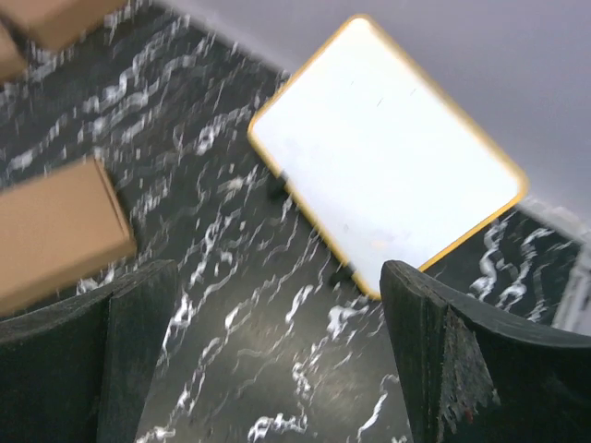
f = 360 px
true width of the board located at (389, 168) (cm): 29.9
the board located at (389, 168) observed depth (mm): 432
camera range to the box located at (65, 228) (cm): 43.6
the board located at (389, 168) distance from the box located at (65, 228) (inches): 15.6
